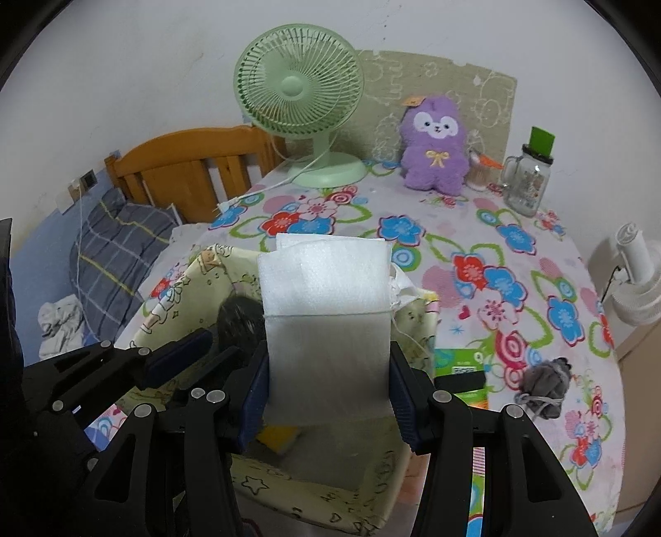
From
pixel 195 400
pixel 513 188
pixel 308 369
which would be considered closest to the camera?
pixel 195 400

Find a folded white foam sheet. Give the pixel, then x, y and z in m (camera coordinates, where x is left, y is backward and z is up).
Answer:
(326, 305), at (0.001, -0.103, -0.009)

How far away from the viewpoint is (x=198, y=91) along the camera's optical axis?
0.507 metres

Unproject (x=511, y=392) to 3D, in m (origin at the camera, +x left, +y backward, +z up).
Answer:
(-0.182, -0.188, -0.109)

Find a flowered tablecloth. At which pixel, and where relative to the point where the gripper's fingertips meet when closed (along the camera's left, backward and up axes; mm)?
(495,257), offset (-245, -189, 75)

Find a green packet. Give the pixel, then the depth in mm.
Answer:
(462, 364), 193 mm

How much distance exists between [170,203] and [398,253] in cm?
92.5

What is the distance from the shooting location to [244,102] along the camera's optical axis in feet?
1.117

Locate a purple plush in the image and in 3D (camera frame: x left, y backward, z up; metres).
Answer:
(434, 144), at (-0.198, -0.397, 0.260)

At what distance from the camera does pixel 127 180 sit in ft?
2.665

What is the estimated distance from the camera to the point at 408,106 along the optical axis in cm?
42.2

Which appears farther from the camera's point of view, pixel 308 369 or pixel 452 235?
pixel 452 235

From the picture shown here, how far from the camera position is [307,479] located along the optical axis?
157 mm

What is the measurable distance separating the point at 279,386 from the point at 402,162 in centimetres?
48.3

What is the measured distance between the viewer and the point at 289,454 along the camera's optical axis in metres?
0.170

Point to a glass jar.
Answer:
(528,182)

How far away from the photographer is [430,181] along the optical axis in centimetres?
43.0

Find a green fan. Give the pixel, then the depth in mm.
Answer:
(297, 90), 301 mm

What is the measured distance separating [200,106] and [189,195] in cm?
34.0

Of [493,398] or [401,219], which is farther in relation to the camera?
[401,219]

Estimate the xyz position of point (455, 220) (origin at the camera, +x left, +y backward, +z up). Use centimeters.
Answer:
(-21.2, -38.2, 10.5)

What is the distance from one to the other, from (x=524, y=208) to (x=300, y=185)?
0.466 meters

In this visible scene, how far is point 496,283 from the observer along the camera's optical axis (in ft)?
0.932
